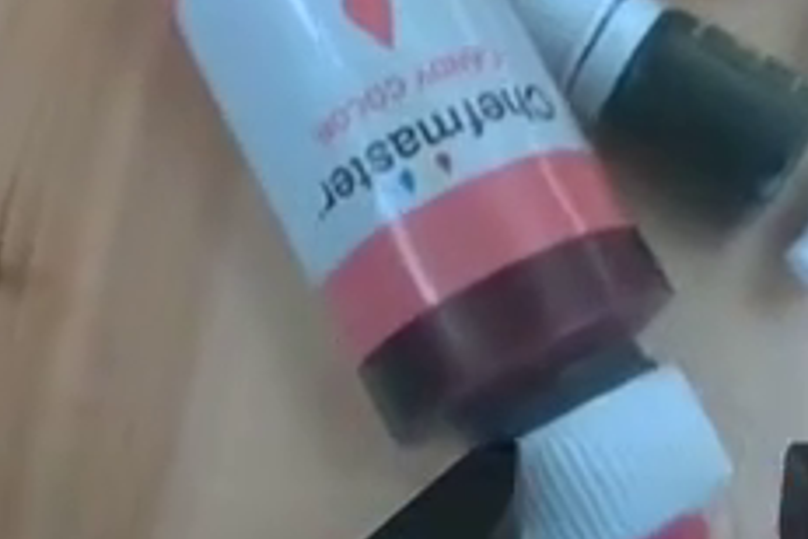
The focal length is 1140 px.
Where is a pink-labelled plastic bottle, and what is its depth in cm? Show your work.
Position in the image: (386, 96)
Opposite edges: (336, 328), (607, 180)
Span in pixels = sqrt((607 - 336)**2 + (328 - 180)**2) = 309 px
Physical span ~ 3.2 cm
Distance = focal length * physical span / span in pixels = 1140 * 3.2 / 309 = 11.8 cm
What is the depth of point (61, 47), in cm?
14.7
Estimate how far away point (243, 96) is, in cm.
11.9
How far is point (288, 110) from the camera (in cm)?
11.5
